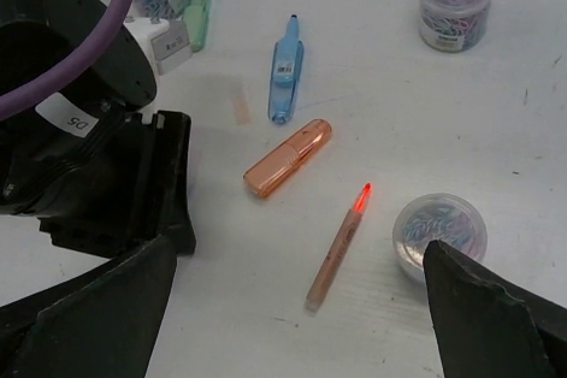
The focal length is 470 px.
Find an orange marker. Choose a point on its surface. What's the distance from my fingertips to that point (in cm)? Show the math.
Where the fingertips would meet: pixel (298, 249), depth ≈ 14.9 cm
Orange marker: pixel (322, 283), depth ≈ 34.9 cm
Forward = object depth − fingertip depth = 34.9 − 14.9 = 20.0 cm
Right of the fingertips ≈ 0.9 cm
Down from the fingertips ≈ 4.7 cm
Total distance = √(forward² + right² + down²) = √(20.0² + 0.9² + 4.7²) = 20.6 cm
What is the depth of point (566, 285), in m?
0.32
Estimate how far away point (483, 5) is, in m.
0.36
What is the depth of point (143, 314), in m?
0.12
